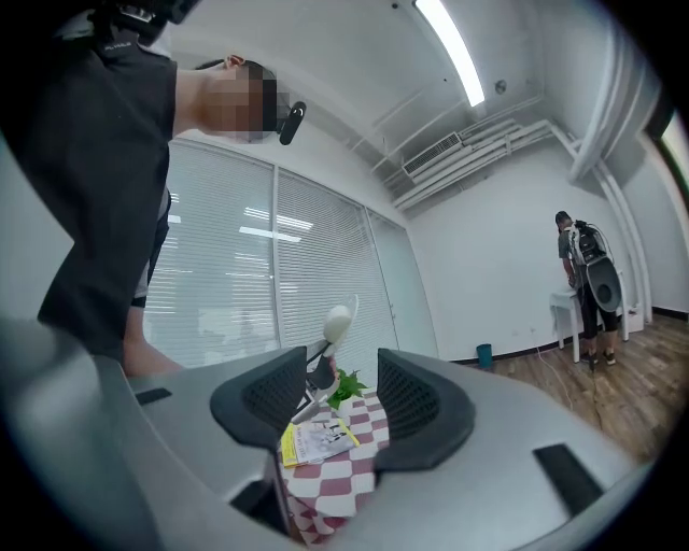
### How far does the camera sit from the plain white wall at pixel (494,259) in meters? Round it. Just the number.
1.8

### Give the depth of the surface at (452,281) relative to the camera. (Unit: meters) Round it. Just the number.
2.2

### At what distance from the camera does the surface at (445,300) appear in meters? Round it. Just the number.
2.2

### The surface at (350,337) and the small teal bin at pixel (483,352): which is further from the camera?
small teal bin at pixel (483,352)

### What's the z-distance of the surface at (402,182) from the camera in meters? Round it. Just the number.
2.6

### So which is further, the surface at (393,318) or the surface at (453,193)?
surface at (453,193)

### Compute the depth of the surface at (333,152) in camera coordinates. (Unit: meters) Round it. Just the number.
1.8

